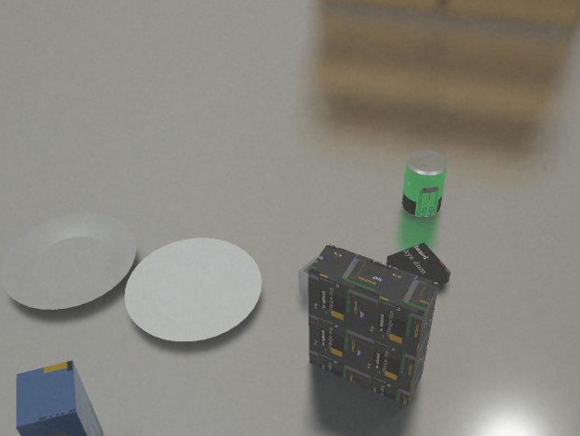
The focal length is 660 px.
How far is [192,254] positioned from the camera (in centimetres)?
118.7

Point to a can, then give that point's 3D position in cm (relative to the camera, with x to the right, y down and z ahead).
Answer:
(423, 183), at (24.2, -6.3, 119.5)

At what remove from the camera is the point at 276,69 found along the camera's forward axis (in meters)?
1.676

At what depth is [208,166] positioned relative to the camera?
139.0cm

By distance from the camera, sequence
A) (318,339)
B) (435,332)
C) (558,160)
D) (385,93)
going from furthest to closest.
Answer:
(385,93)
(558,160)
(435,332)
(318,339)

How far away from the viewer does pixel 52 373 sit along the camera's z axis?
79.0 cm

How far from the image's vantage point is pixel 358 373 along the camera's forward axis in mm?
971

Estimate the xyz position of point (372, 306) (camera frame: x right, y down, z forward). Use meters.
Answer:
(0.108, 0.115, 0.857)

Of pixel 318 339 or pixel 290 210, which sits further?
pixel 290 210

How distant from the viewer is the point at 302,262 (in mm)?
1179

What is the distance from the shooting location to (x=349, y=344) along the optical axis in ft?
3.072

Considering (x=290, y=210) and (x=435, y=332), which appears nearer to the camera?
(x=435, y=332)

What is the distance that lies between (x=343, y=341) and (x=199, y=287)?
310 millimetres

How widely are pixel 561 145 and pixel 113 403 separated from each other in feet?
3.402

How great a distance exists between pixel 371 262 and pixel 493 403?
28.9 cm

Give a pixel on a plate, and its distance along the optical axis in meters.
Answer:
(193, 289), 1.132 meters

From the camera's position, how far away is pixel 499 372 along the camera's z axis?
1.000 metres

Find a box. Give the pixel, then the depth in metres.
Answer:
(58, 422), 0.755 metres

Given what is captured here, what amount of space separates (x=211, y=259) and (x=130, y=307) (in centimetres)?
17.1

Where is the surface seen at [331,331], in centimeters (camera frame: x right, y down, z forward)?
(5.9, 16.2, 93.9)
